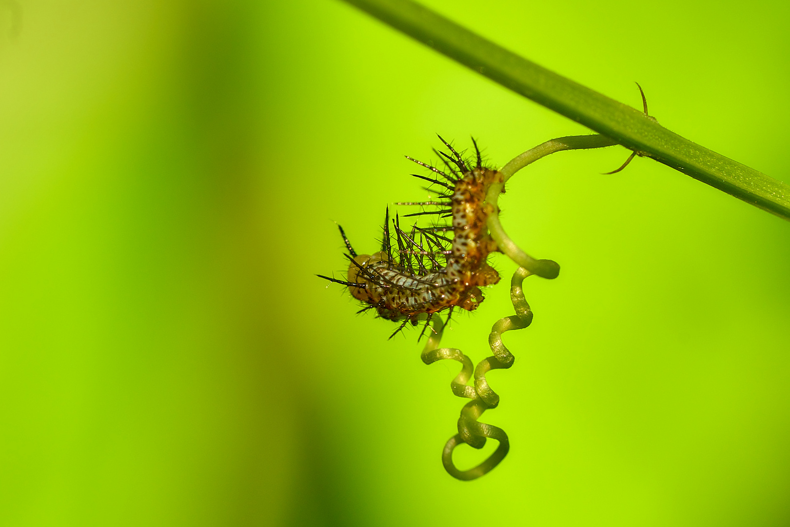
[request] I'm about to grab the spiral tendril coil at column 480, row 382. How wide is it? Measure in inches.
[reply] 0.3 in.
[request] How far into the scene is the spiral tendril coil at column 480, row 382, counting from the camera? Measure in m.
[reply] 0.061 m.
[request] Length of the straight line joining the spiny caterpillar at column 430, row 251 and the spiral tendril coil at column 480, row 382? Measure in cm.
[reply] 1.5 cm.
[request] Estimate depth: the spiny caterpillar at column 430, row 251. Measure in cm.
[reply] 6.8 cm.
